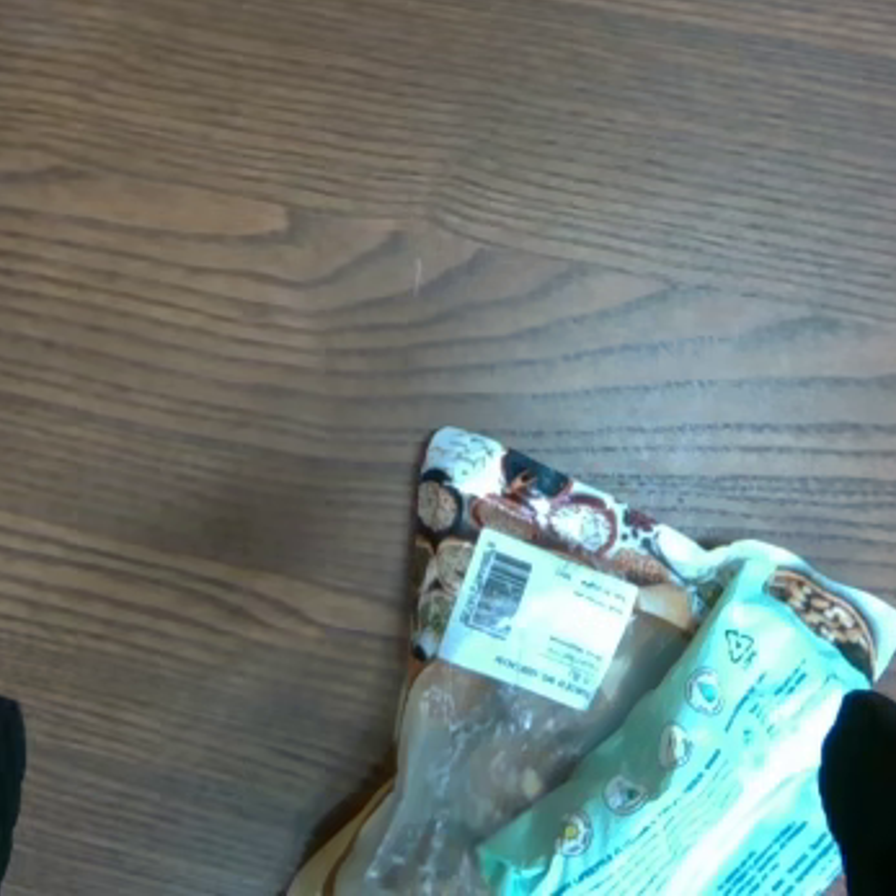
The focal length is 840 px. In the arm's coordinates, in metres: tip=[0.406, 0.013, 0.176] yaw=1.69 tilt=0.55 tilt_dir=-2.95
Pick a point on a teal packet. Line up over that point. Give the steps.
Teal packet: at (680, 814)
Where the gripper would land: (429, 598)
Gap right in the image ≈ 0.067 m
Gap up in the image ≈ -0.054 m
Image right, in the arm's axes = (cos(yaw), sin(yaw)) = (cos(1.69), sin(1.69)) = (-0.119, 0.993)
Image up, in the arm's axes = (-sin(yaw), cos(yaw)) = (-0.993, -0.119)
Move = gap right × image right + gap up × image up = 0.067 × (-0.119, 0.993) + (-0.054) × (-0.993, -0.119) = (0.046, 0.073) m
Target = tip + move = (0.406, 0.013) + (0.046, 0.073) = (0.452, 0.086) m
Length of the move = √(0.046² + 0.073²) = 0.086 m
Lined up already (within 0.02 m)? 0.086 ≥ 0.02, so no
